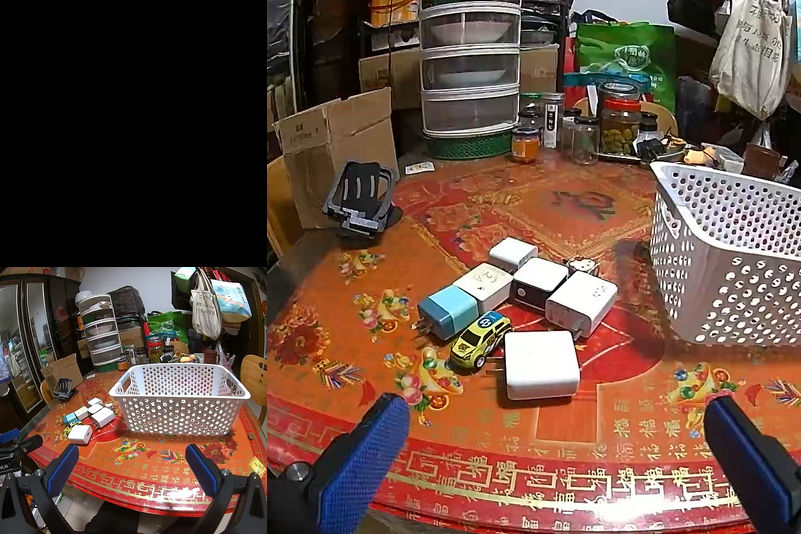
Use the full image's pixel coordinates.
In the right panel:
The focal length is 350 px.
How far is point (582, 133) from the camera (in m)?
0.715
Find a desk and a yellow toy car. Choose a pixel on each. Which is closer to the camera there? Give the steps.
Desk: at (681, 449), depth: about 24.6 cm
Yellow toy car: at (480, 340), depth: about 29.6 cm
Compare the depths: 24.6 < 29.6
Closer: desk
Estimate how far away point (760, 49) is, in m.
0.703
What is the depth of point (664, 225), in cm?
35.8
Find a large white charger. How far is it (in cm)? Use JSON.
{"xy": [541, 365], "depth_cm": 26.5}
